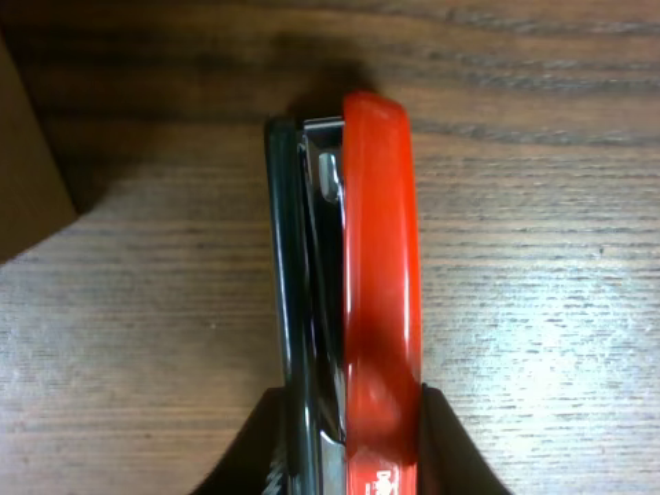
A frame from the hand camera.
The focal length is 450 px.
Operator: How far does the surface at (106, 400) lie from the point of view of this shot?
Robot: 4.4 inches
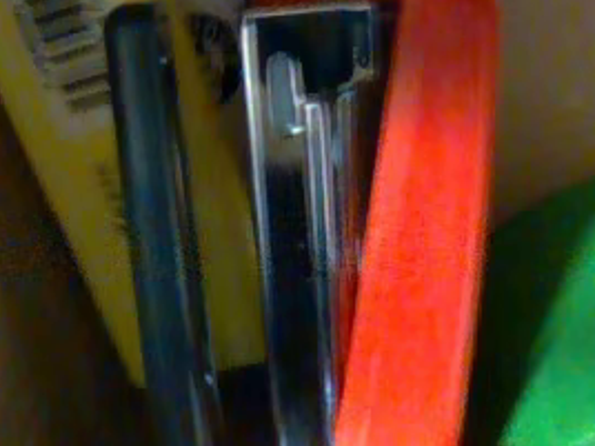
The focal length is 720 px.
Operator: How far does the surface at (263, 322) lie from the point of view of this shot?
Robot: 3.3 inches
